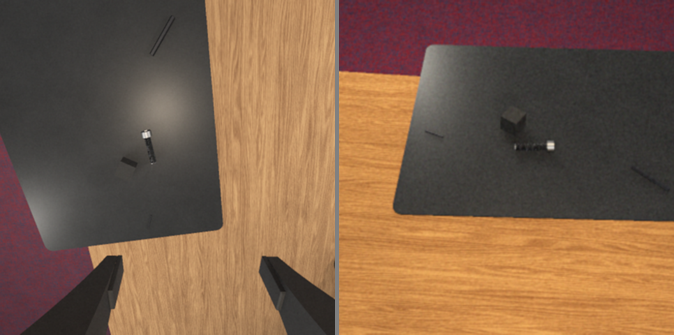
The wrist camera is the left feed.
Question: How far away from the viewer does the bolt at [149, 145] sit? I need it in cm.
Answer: Approximately 39.2 centimeters.

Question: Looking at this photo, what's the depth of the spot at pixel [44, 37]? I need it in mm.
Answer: Approximately 350 millimeters.

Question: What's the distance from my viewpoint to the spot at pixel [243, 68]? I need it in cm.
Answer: Approximately 36.5 centimeters.

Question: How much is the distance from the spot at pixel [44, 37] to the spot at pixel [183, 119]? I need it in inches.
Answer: Approximately 10.1 inches.

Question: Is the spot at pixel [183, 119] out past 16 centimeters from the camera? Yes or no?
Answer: Yes.

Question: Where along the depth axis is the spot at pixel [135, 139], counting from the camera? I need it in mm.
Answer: Approximately 402 millimeters.

